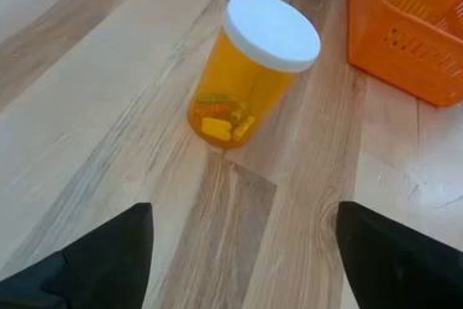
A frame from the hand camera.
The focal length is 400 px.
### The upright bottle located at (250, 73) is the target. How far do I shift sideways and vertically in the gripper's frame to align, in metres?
Right by 0.005 metres, up by 0.028 metres

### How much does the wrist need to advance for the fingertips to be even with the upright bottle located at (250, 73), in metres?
0.076 metres

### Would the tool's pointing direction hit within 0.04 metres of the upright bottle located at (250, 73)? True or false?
True

